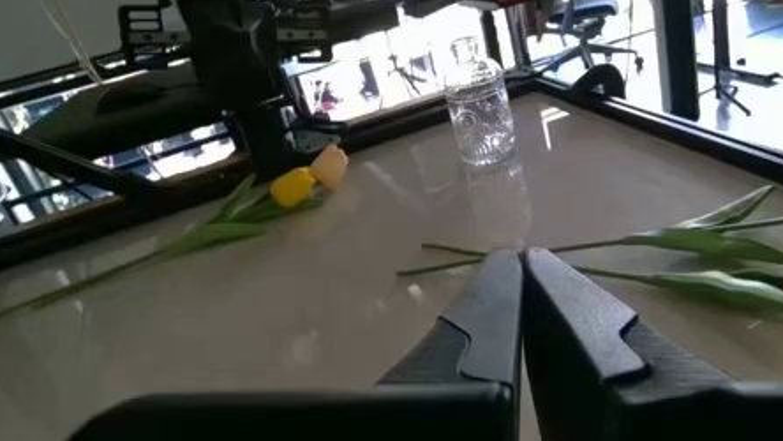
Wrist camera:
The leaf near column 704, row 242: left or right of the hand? right
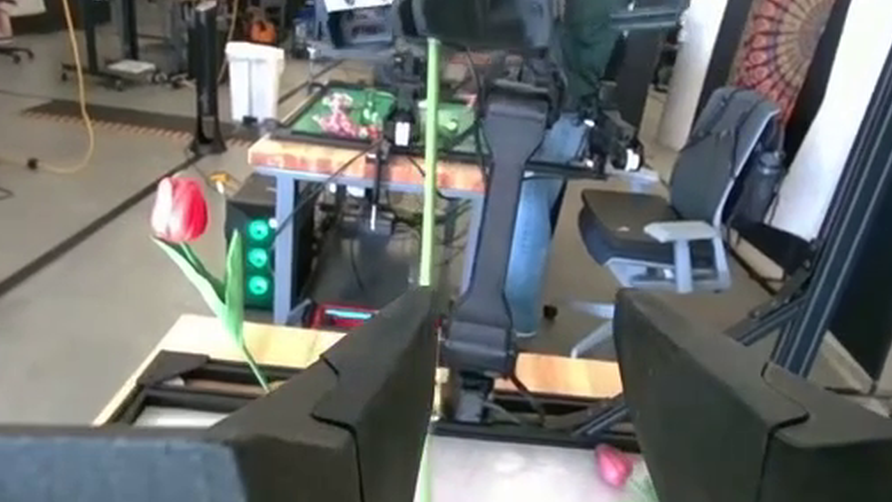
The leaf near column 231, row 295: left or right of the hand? left
